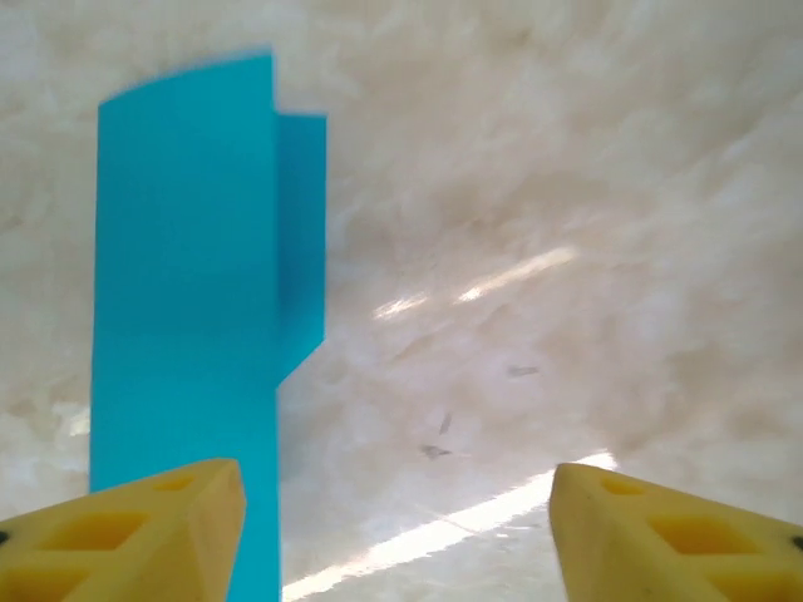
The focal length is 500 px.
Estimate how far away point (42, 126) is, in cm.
19.8
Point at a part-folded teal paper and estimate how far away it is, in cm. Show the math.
Location: (210, 275)
Endpoints: (94, 324), (323, 330)
Size in pixels = √((323 - 94)² + (330 - 324)²) = 229 px
Physical size ≈ 9.3 cm
Distance = focal length × physical size / size in pixels = 500 × 9.3 / 229 = 20.3 cm
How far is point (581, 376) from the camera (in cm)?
22.3
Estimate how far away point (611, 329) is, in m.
0.224
